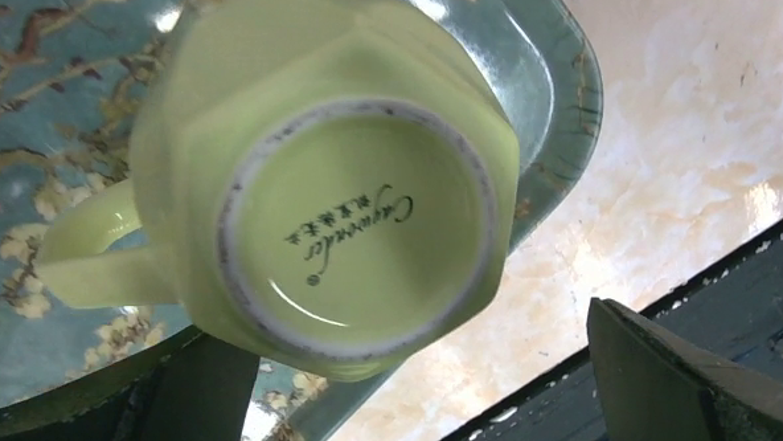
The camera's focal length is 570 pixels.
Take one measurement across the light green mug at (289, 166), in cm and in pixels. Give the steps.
Physical span ≈ 6.9 cm
Edges: (135, 123), (511, 228)
Span in the image = √((511 − 135)² + (228 − 123)²) = 390 px
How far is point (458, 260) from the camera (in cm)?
10.0
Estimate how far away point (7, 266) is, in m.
0.185
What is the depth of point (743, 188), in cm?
27.4
